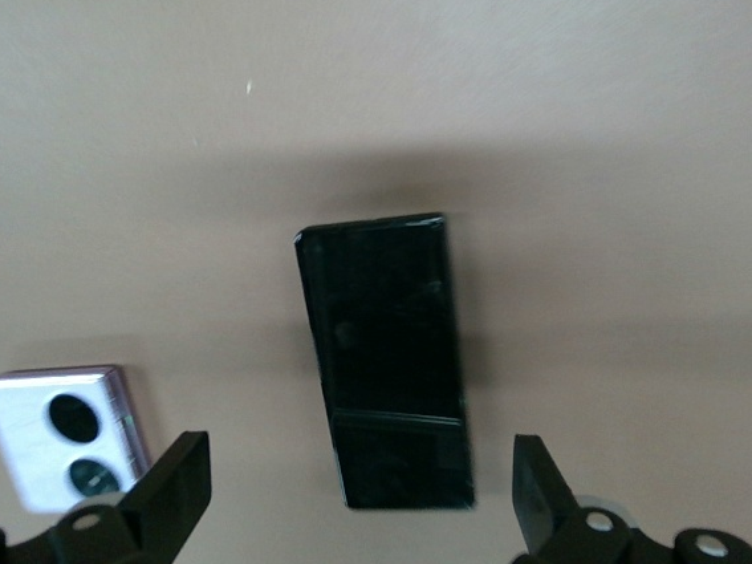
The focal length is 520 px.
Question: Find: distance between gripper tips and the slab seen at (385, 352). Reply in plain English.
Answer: Measured at the fingertips, my distance to the slab seen at (385, 352) is 7.8 cm.

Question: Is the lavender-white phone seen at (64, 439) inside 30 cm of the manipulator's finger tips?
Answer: yes

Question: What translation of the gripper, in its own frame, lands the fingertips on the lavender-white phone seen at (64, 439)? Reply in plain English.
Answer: In the end effector's own frame, reaching the lavender-white phone seen at (64, 439) takes a move of 17.3 cm to the left, 5.2 cm down and 11.3 cm forward.

